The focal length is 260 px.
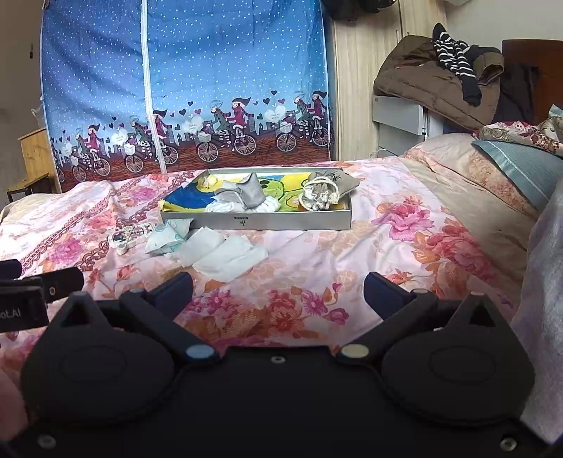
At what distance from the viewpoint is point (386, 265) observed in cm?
32.3

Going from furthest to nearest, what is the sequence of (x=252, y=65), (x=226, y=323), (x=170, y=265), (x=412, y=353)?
(x=252, y=65) → (x=170, y=265) → (x=226, y=323) → (x=412, y=353)

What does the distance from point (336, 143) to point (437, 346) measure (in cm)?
122.1

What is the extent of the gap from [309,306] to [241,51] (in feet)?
3.645

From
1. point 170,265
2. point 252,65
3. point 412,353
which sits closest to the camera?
point 412,353

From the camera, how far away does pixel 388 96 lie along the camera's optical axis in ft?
3.249

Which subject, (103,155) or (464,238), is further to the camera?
(103,155)

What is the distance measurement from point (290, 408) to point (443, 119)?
3.330 feet

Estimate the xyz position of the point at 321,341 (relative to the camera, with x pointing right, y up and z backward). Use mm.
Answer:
(40, -114, -231)

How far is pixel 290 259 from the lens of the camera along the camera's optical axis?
1.168 ft

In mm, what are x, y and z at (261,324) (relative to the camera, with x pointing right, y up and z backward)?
(-19, -105, -258)

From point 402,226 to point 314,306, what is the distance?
23.0 cm

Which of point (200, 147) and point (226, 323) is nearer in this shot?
point (226, 323)

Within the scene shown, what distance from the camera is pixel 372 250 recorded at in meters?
0.357

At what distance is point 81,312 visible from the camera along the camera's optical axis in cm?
7.0

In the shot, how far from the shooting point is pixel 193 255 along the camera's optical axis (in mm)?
368

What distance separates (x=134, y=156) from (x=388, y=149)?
120.5 cm

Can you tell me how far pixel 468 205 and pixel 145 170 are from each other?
127.9 centimetres

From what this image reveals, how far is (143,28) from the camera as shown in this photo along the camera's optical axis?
2.761 ft

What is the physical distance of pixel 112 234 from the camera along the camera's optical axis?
0.432m

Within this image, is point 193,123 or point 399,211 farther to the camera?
point 193,123

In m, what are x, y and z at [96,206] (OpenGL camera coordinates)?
(-0.491, 0.045, -0.579)

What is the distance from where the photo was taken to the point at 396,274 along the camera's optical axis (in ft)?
0.994
